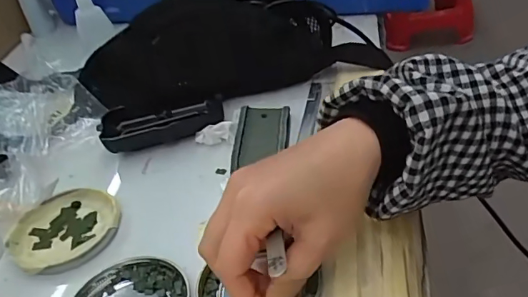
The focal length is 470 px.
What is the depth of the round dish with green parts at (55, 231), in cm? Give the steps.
Edge pixels: (13, 260), (117, 200)
Physical span ≈ 9.3 cm
Apparent span = √((117 - 13)² + (260 - 200)²) = 120 px
Distance = focal length · physical span / apparent span = 470 · 9.3 / 120 = 36.4 cm
